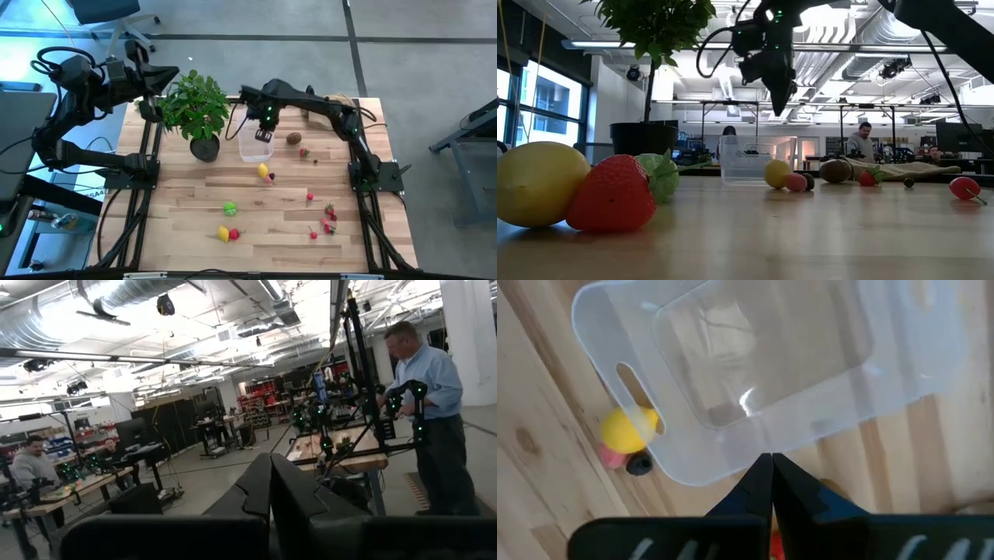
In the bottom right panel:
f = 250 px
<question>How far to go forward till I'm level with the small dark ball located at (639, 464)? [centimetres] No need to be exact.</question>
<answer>12</answer>
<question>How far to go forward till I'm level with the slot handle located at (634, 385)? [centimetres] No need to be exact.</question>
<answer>14</answer>
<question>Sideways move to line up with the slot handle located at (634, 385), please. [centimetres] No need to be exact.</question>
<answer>12 to the left</answer>
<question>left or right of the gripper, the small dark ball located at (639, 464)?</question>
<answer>left</answer>
